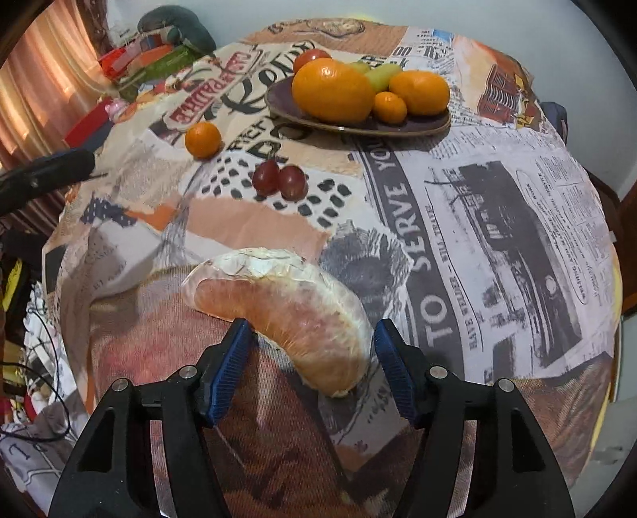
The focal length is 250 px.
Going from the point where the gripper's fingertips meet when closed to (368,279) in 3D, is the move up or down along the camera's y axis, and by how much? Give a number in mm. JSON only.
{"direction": "up", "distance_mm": 28}

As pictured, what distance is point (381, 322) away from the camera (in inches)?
4.10

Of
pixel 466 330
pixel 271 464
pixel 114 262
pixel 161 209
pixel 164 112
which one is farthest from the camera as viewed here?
pixel 164 112

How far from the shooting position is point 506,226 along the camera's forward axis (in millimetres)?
135

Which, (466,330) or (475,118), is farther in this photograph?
(475,118)

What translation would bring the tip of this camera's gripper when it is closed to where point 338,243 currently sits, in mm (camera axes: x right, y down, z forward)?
(14, -48, 12)

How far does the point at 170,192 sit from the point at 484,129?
12.37 inches

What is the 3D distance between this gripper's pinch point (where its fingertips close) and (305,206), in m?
0.079

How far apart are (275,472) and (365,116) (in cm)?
22.7

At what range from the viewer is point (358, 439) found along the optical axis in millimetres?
90

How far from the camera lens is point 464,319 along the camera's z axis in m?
0.114

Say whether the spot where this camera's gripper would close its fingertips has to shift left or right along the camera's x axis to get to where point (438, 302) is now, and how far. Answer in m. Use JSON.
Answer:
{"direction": "right", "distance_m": 0.068}

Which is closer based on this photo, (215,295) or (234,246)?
(215,295)

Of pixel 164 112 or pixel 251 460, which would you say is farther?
pixel 164 112

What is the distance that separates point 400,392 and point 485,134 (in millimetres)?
249

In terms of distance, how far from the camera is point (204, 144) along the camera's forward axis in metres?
0.189

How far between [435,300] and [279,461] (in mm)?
111

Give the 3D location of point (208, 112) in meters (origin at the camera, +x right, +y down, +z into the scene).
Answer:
(-0.131, -0.191, 0.250)

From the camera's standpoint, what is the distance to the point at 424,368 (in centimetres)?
7.6

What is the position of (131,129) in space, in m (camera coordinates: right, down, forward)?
(-0.278, -0.208, 0.261)

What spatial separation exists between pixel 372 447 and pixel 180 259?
0.154m

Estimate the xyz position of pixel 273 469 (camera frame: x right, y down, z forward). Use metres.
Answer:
(-0.016, 0.088, 0.077)

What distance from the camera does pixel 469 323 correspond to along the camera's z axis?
0.368ft

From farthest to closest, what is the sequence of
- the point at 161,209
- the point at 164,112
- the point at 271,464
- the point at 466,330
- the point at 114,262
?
the point at 164,112
the point at 161,209
the point at 114,262
the point at 466,330
the point at 271,464

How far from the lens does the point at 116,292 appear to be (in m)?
0.128

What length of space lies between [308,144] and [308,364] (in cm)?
17.0

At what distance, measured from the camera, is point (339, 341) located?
10.3 centimetres
